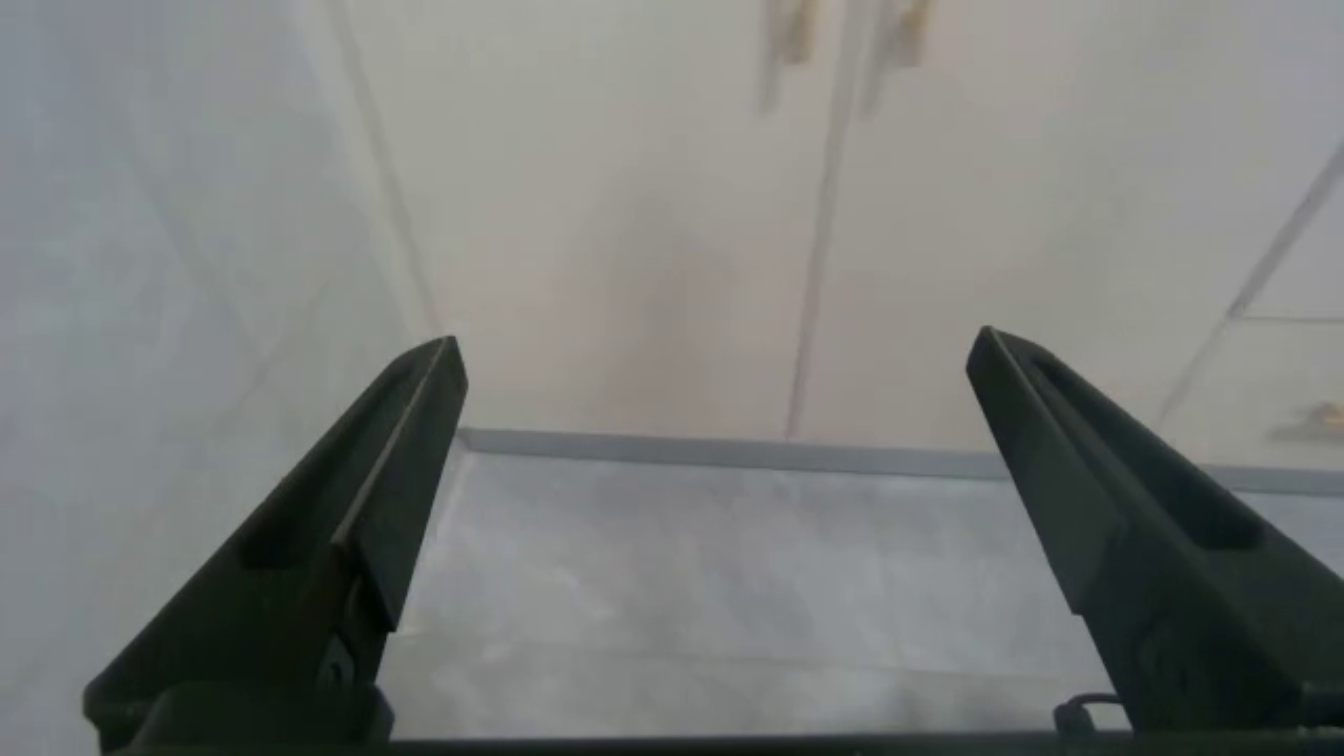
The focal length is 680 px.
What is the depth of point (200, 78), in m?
0.428
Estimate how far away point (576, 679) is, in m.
0.694
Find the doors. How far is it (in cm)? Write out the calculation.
Pixel: (631, 192)
Opposite edges: (412, 219), (815, 219)
Size in pixels = 815 - 412 = 403 px
Physical size ≈ 36.1 cm
Depth = focal length * physical size / size in pixels = 680 * 36.1 / 403 = 60.9 cm
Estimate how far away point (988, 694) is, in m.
0.677
